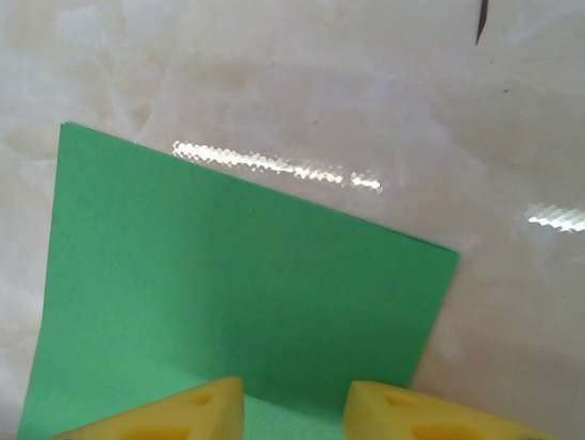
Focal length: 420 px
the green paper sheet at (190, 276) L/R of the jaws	Left.
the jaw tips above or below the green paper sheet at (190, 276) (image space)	Below.
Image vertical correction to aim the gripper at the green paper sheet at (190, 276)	Up.
